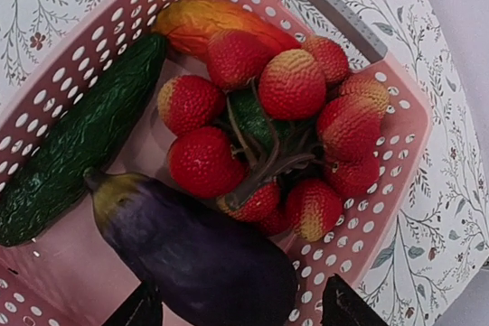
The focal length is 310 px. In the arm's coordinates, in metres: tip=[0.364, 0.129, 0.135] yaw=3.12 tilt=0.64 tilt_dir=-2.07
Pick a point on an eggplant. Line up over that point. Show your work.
Eggplant: at (200, 257)
Going straight down, the gripper lands at: (202, 249)
Gap right in the image: about -0.001 m
Gap up in the image: about -0.005 m
Image right, in the arm's axes = (cos(yaw), sin(yaw)) = (cos(3.12), sin(3.12)) = (-1.000, 0.022)
Image up, in the arm's axes = (-sin(yaw), cos(yaw)) = (-0.022, -1.000)
Move = gap right * image right + gap up * image up = -0.001 * (-1.000, 0.022) + (-0.005) * (-0.022, -1.000) = (0.001, 0.005) m
New position = tip + move = (0.364, 0.129) + (0.001, 0.005) = (0.365, 0.134) m
Length of the move = sqrt(0.001^2 + 0.005^2) = 0.005 m
Lined up already (within 0.02 m)? 0.005 < 0.02, so yes
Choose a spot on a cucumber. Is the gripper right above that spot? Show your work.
Cucumber: at (73, 158)
Going straight down, the gripper lands at: (202, 249)
Gap right in the image: about -0.069 m
Gap up in the image: about 0.048 m
Image right, in the arm's axes = (cos(yaw), sin(yaw)) = (cos(3.12), sin(3.12)) = (-1.000, 0.022)
Image up, in the arm's axes = (-sin(yaw), cos(yaw)) = (-0.022, -1.000)
Move = gap right * image right + gap up * image up = -0.069 * (-1.000, 0.022) + 0.048 * (-0.022, -1.000) = (0.068, -0.050) m
New position = tip + move = (0.364, 0.129) + (0.068, -0.050) = (0.432, 0.079) m
Length of the move = sqrt(0.068^2 + (-0.050)^2) = 0.084 m
Lined up (within 0.02 m)? 0.084 >= 0.02, so no
